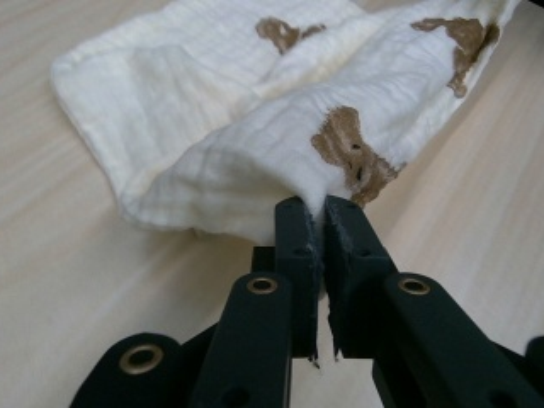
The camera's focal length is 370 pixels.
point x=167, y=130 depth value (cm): 20
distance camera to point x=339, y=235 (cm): 8
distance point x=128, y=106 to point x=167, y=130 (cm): 3
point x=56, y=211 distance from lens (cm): 17
